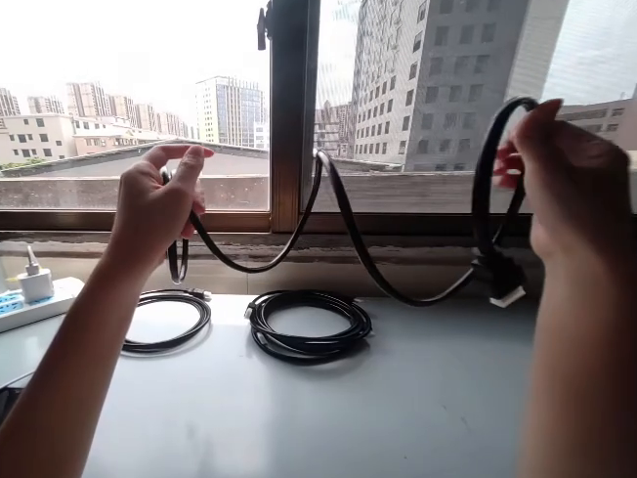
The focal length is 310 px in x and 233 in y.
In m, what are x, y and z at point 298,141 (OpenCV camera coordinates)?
(-0.031, -0.204, 0.478)

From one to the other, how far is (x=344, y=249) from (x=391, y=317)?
15.6 centimetres

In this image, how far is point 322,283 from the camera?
56.7 centimetres

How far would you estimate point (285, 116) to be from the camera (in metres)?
0.452

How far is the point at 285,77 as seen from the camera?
428mm

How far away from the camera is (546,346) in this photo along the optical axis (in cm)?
22.0

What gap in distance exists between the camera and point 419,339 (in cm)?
45.6

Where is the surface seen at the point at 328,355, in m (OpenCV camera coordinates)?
(0.008, 0.185, 0.403)

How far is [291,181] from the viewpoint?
1.656 feet

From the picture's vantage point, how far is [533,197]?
0.211m

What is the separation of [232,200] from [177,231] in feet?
1.317

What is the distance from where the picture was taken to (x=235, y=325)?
426 millimetres

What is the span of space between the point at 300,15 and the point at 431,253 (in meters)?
0.527

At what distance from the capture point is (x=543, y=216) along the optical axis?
0.210 metres

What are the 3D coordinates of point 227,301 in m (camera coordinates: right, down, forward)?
(-0.148, 0.136, 0.494)
